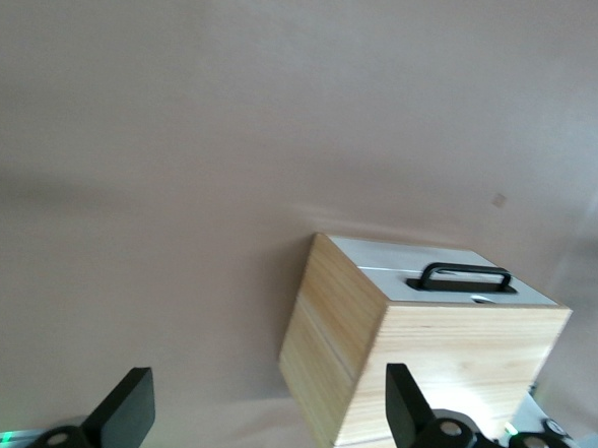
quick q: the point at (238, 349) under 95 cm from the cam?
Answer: Yes.
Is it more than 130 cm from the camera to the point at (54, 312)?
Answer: No.
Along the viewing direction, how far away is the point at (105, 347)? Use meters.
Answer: 0.562 m.
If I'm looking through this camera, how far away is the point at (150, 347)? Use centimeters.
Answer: 59.0 cm.
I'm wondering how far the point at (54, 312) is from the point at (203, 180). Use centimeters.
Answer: 26.4 cm.
